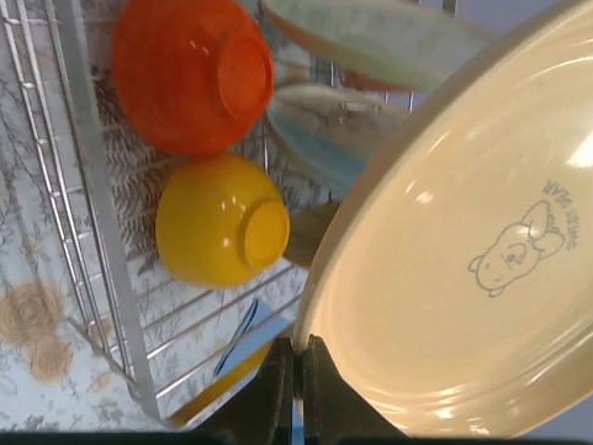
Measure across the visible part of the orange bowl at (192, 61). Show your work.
Real span ≈ 9.8 cm
Opposite edges: (111, 67), (273, 67)
Apparent span = 273 − 111 = 162 px
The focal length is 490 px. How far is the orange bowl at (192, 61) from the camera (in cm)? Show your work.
Depth = focal length × real span ÷ apparent span = 490 × 9.8 ÷ 162 = 29.6 cm
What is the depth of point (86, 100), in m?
0.20
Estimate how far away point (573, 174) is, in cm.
16.3
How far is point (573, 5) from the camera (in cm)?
10.4
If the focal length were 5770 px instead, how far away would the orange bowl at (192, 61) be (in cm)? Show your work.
Depth = focal length × real span ÷ apparent span = 5770 × 9.8 ÷ 162 = 349.0 cm
